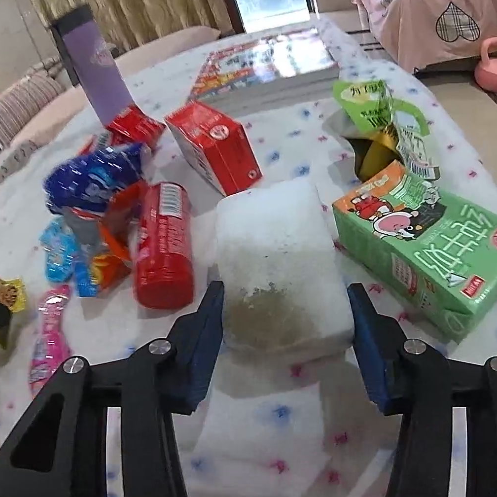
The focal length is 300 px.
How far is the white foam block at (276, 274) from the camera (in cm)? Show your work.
Physical size ≈ 4.2 cm
Opposite edges: (226, 286), (336, 261)
Apparent size = √((336 − 226)² + (286 − 261)²) = 113 px
Depth = focal length × physical size ÷ apparent size = 300 × 4.2 ÷ 113 = 11.2 cm
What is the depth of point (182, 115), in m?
0.223
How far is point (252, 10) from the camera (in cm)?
297.2
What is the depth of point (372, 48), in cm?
167.5
